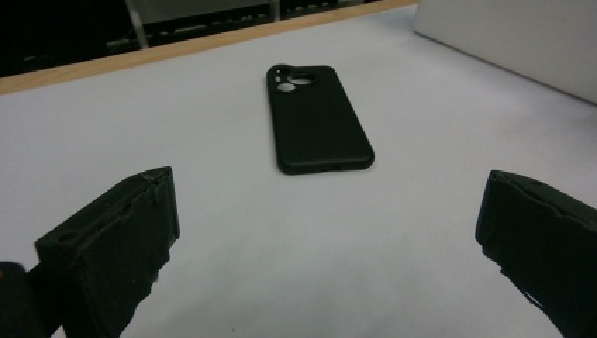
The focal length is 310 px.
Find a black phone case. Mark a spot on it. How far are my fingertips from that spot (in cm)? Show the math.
Where the fingertips would meet: pixel (324, 189), depth ~ 11.4 cm
Black phone case: pixel (316, 120), depth ~ 27.1 cm
Forward = object depth - fingertip depth = 27.1 - 11.4 = 15.7 cm
Right of the fingertips ~ 0.6 cm
Down from the fingertips ~ -5.1 cm
Distance = sqrt(forward**2 + right**2 + down**2) = sqrt(15.7**2 + 0.6**2 + (-5.1)**2) = 16.5 cm
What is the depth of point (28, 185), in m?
0.222
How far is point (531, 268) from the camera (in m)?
0.072
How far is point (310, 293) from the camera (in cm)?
17.1
